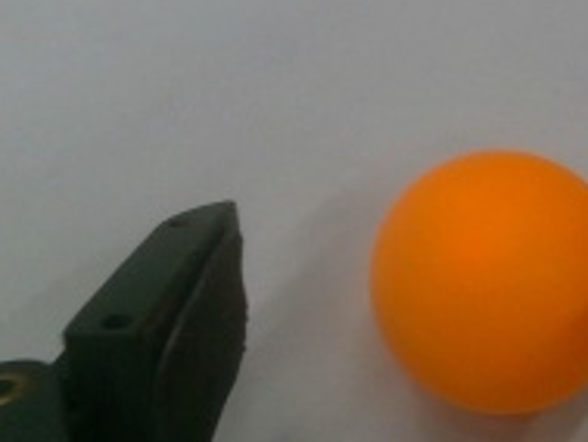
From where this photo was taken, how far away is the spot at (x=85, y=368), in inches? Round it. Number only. 3
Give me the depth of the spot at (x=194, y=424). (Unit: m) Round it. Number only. 0.08
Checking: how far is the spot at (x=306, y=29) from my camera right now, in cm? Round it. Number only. 16
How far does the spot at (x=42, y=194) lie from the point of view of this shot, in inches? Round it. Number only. 5
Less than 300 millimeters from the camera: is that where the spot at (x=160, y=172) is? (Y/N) Y
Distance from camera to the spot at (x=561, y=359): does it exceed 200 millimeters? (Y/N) N
